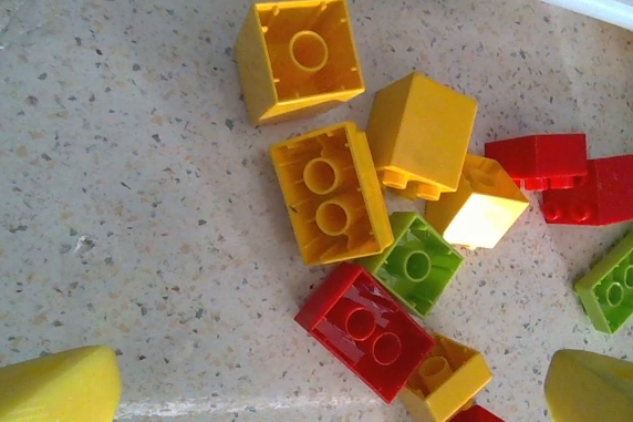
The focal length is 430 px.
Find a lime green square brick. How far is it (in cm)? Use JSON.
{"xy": [417, 267], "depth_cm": 17.8}
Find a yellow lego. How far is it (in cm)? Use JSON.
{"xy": [419, 126], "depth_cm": 16.3}
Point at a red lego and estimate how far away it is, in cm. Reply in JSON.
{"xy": [351, 315], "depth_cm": 16.7}
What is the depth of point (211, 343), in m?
0.17
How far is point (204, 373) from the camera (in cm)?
16.7
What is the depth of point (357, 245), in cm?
16.1
